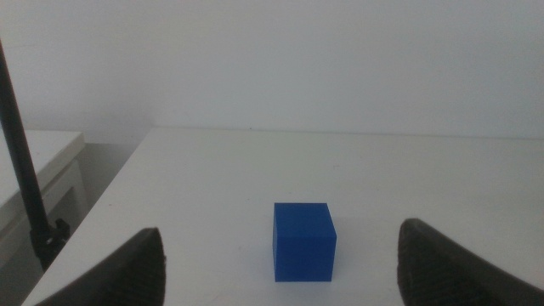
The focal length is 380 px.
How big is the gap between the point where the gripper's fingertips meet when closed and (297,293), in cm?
23.7

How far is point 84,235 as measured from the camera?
1.322 feet

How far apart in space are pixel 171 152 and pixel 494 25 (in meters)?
0.51

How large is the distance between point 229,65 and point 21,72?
1.113 feet

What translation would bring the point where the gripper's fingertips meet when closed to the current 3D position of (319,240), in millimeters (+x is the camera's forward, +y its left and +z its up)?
(200, -32, -42)

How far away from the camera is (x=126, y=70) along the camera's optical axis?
613mm

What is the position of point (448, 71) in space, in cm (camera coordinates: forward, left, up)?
(59.0, -26.3, 12.7)

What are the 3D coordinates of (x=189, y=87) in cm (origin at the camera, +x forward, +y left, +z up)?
(62.2, 13.9, 10.9)

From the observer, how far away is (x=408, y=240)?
4.28 inches

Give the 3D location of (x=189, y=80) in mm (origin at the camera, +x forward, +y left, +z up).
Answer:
(615, 139, 120)

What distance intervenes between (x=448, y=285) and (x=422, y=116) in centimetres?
58.0

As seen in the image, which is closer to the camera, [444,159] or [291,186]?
[291,186]

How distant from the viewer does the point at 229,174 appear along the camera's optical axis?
0.52 meters

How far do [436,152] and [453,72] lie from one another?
12.5 cm

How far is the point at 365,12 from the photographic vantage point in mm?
555

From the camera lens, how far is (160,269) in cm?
11.3

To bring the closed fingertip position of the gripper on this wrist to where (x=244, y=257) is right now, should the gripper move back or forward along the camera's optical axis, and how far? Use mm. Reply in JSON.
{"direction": "forward", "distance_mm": 258}

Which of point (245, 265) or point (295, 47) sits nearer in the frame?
point (245, 265)

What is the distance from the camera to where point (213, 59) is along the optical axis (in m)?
0.60

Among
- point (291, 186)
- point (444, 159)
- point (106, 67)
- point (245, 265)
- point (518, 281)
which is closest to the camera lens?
point (518, 281)

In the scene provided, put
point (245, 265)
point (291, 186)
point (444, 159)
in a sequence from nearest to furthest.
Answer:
point (245, 265) < point (291, 186) < point (444, 159)

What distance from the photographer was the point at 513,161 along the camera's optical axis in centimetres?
56.9

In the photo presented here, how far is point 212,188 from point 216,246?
11.4 cm

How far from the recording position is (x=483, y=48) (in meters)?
0.57

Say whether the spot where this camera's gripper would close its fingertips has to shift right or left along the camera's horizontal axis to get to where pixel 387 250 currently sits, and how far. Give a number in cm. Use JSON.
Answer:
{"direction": "right", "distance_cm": 10.8}

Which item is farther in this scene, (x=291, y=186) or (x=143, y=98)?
(x=143, y=98)

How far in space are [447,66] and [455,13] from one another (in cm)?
7.7
